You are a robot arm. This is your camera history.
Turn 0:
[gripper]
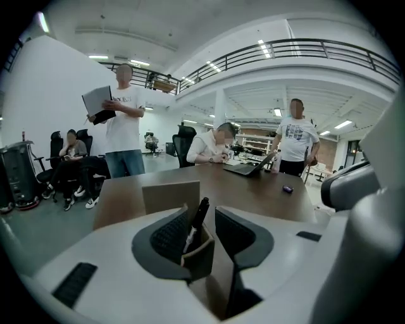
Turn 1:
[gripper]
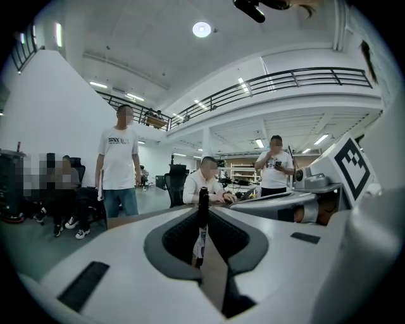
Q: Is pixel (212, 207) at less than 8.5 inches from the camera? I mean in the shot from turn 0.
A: No.
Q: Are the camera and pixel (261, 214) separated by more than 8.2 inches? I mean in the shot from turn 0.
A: Yes.
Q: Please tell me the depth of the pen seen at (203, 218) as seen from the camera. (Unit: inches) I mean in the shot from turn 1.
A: It's roughly 4.1 inches from the lens.
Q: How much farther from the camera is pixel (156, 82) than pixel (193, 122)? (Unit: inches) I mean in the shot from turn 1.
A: The gap is 42.6 inches.
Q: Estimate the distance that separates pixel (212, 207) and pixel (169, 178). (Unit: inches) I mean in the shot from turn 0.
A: 12.4 inches or so.
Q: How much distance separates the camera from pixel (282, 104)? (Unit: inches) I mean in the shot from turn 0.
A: Close to 94.5 inches.
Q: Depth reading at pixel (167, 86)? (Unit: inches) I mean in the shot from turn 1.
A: The camera is 180.2 inches from pixel (167, 86).
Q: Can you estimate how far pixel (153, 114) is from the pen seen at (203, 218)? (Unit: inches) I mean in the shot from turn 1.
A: It comes to 191.3 inches.
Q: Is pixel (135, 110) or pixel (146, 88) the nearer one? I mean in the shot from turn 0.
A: Should be pixel (135, 110).
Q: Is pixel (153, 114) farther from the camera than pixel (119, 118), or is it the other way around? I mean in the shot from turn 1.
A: Looks like pixel (153, 114).
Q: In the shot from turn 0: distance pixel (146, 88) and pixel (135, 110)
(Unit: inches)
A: 133.8 inches or so.
